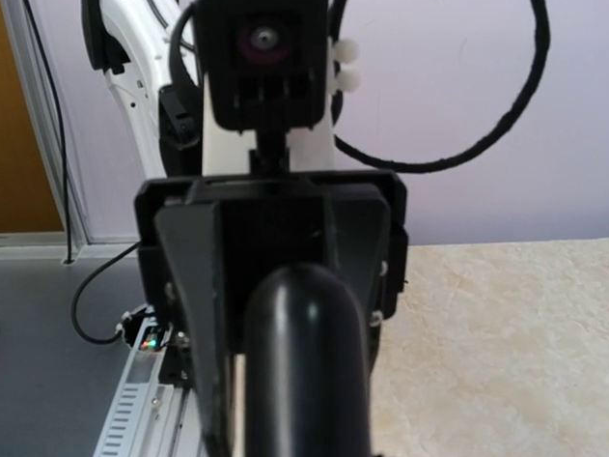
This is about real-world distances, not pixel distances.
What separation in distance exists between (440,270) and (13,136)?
735 mm

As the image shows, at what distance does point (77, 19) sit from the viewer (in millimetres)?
625

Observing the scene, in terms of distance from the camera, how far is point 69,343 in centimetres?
60.4

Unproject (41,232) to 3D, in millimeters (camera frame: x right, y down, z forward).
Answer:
(-481, 7, 834)

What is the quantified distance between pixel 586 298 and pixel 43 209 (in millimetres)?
912

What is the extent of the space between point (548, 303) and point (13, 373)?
71.2 centimetres

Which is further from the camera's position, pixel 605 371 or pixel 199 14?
pixel 605 371

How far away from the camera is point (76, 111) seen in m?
0.700

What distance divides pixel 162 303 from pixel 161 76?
19.2cm

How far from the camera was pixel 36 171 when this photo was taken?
80.1 cm

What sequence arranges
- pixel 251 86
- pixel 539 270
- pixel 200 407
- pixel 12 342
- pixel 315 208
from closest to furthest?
pixel 200 407, pixel 251 86, pixel 315 208, pixel 12 342, pixel 539 270

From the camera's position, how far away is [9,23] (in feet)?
2.017

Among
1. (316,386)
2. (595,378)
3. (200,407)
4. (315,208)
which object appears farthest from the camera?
(595,378)

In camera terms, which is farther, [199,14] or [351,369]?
[199,14]

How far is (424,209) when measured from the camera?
789 millimetres

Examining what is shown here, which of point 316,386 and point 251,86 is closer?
point 316,386

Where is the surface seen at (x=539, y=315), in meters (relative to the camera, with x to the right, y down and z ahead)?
(0.312, 0.115, 0.611)

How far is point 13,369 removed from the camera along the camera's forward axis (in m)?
0.564

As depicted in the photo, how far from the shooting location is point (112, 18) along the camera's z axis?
1.255 feet

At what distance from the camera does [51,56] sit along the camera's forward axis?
2.144 feet

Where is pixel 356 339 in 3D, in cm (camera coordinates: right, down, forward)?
(1.0, 2.0, 8.9)

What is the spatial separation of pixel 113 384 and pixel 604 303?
25.67 inches

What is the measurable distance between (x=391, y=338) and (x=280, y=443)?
539mm
